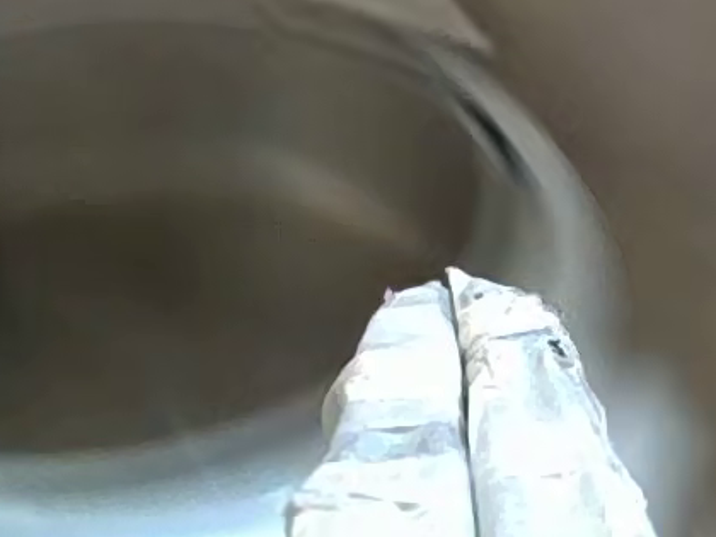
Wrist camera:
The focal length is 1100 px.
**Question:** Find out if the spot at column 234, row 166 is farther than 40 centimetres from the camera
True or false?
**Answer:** true

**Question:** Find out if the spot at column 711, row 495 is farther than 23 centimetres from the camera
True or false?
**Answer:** true

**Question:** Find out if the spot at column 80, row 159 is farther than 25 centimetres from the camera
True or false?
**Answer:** true

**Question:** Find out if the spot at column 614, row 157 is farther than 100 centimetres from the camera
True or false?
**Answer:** false

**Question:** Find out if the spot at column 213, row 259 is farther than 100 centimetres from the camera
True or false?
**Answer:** false

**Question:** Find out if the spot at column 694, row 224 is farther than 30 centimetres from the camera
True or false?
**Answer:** true

